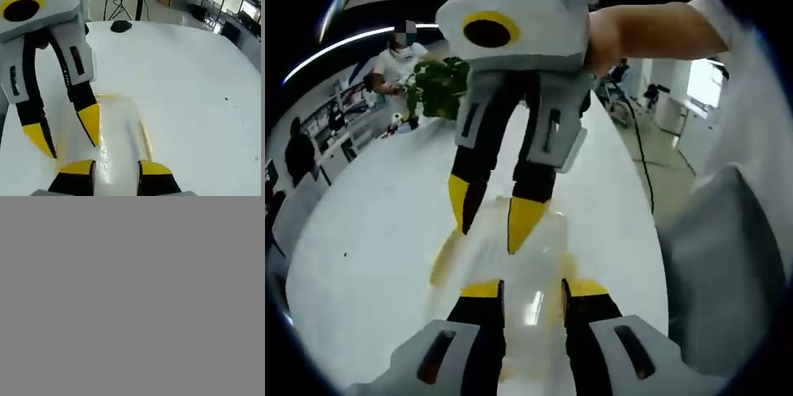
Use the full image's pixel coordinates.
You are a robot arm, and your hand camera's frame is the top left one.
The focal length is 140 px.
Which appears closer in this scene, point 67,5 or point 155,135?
point 67,5

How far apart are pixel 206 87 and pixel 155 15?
10.312 feet

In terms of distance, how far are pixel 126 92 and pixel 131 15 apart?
264.3cm

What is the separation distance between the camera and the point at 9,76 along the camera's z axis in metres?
0.087

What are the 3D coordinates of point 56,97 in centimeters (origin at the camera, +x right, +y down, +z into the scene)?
(-15.9, -0.1, 26.9)

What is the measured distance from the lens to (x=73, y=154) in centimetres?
20.5

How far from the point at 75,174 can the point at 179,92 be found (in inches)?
12.01

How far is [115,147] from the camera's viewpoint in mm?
227

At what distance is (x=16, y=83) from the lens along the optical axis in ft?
0.302

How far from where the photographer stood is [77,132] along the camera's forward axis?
23.1 centimetres

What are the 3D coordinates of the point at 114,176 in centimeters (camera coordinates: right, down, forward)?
(-2.3, 12.8, 19.5)

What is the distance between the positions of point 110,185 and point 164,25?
706mm

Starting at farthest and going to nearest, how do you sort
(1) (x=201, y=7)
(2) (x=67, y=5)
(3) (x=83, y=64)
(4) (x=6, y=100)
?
1. (1) (x=201, y=7)
2. (4) (x=6, y=100)
3. (3) (x=83, y=64)
4. (2) (x=67, y=5)

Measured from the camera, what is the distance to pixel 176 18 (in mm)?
3018

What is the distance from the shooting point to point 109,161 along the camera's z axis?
0.210 metres

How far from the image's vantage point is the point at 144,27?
1.813ft

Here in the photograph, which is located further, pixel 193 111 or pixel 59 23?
pixel 193 111
